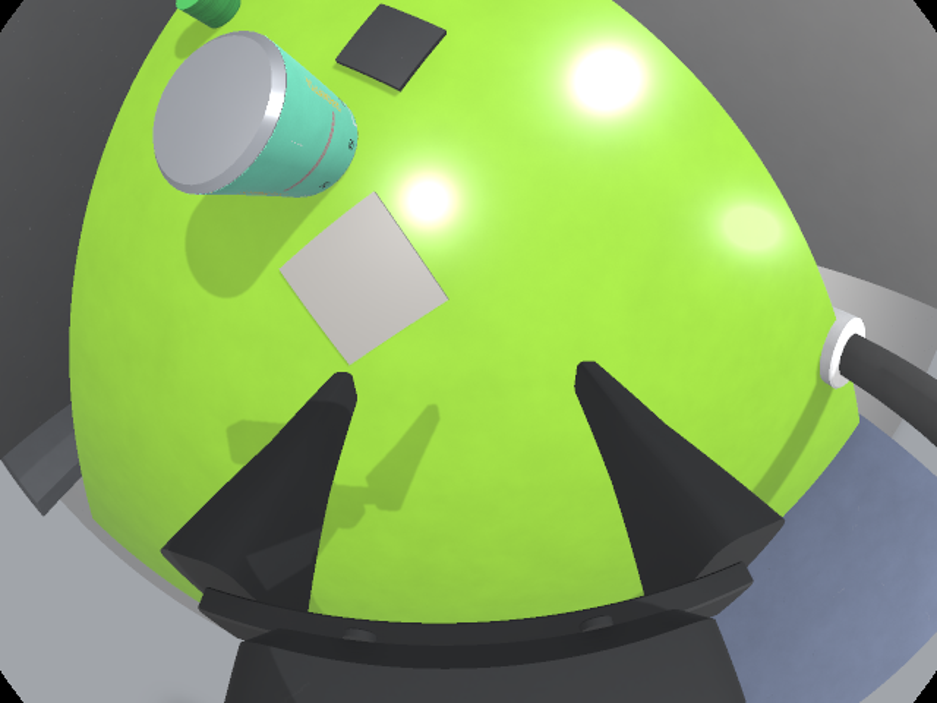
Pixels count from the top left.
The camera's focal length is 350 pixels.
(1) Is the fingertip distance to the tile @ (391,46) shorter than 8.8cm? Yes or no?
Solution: no
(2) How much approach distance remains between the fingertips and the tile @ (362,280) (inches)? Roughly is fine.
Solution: About 5in, forward only.
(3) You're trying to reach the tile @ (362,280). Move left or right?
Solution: Left!
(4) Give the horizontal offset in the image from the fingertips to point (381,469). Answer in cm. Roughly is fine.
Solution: Best guess: 7cm to the left.
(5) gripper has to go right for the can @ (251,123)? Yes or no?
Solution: no
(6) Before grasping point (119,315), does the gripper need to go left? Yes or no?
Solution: yes
